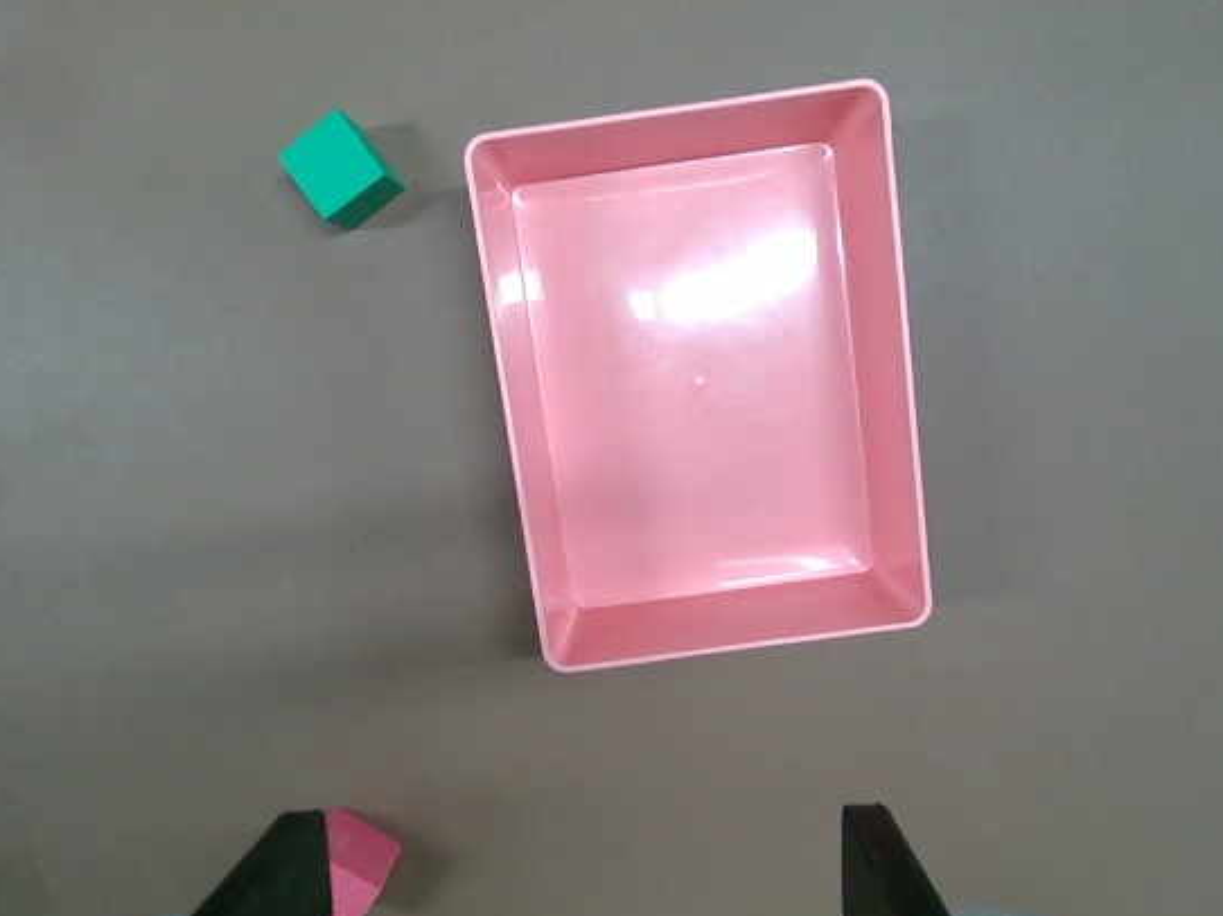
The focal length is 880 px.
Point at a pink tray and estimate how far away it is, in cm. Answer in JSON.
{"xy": [696, 278], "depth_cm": 59.2}
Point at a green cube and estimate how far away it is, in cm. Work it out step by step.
Pixel: (335, 165)
Edges: (309, 198), (372, 147)
Size in pixels = √((372 − 309)² + (198 − 147)²) = 81 px
Physical size ≈ 5.1 cm
Distance = focal length × physical size ÷ size in pixels = 880 × 5.1 ÷ 81 = 55.4 cm
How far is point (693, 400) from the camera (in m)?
0.607
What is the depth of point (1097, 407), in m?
0.606
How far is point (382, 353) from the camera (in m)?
0.606
